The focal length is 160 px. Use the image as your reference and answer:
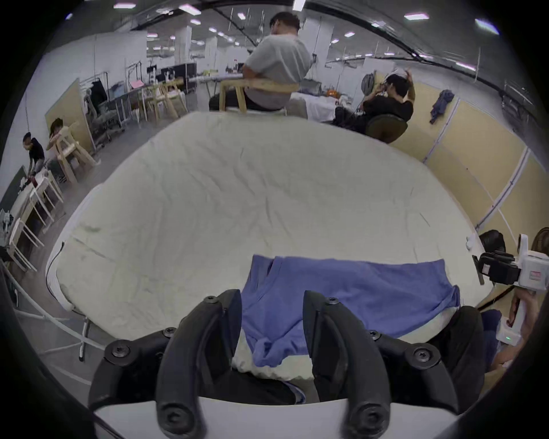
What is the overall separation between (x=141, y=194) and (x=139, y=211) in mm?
64

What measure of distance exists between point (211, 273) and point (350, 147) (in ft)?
2.625

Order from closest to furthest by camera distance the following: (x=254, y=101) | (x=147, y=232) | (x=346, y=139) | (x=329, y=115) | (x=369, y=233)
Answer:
(x=147, y=232)
(x=369, y=233)
(x=346, y=139)
(x=254, y=101)
(x=329, y=115)

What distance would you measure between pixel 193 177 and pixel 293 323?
1.361 ft

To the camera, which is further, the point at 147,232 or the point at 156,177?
the point at 156,177

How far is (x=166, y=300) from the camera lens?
21.1 cm

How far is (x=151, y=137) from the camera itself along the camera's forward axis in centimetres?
162.8

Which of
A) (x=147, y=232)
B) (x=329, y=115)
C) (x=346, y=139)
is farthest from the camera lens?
(x=329, y=115)

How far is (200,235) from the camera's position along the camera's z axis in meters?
0.297

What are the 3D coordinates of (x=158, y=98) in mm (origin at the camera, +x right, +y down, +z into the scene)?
(-2001, -2109, 1798)

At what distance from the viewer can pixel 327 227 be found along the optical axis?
1.154 ft

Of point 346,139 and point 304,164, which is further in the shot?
point 346,139

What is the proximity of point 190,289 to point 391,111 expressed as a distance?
165.2cm

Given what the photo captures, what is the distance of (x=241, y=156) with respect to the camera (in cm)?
48.8

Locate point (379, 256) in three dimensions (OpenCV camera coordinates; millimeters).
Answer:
(239, 83, 317)

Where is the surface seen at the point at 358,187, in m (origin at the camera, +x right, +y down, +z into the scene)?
(0.269, -0.104, 0.471)

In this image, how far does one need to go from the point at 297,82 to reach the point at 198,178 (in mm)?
1023

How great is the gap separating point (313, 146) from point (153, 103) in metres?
3.120

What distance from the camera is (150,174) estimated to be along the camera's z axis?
390mm

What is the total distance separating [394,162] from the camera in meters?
0.719

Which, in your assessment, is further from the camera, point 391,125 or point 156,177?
point 391,125

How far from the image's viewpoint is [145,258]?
0.246 metres

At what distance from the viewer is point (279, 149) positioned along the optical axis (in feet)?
1.808
